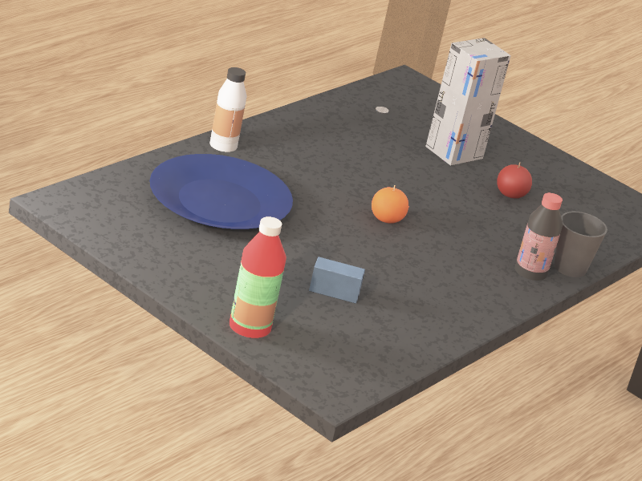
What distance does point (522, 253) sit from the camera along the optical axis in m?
2.69

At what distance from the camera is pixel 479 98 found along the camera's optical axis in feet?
9.62

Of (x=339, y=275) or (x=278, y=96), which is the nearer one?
(x=339, y=275)

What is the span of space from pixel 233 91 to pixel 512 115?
2.53 metres

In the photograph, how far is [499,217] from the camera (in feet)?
9.37

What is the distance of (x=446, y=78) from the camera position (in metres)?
2.95

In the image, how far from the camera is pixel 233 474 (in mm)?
3529

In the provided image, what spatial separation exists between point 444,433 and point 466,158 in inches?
38.38

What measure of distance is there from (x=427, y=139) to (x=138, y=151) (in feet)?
5.67

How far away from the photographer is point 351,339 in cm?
246.5

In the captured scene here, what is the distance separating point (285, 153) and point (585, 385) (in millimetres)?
1428

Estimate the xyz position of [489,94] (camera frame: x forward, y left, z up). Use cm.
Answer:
(294.2, -29.1, 25.3)

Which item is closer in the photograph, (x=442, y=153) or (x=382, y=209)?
(x=382, y=209)

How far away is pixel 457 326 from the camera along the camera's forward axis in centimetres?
254.7

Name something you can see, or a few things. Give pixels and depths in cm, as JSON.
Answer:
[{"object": "bottle", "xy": [540, 239], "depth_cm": 266.5}]

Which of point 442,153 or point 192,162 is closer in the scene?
point 192,162

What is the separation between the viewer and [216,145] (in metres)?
2.87

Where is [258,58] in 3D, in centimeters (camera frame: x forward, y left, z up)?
(524.1, 19.2, 56.0)
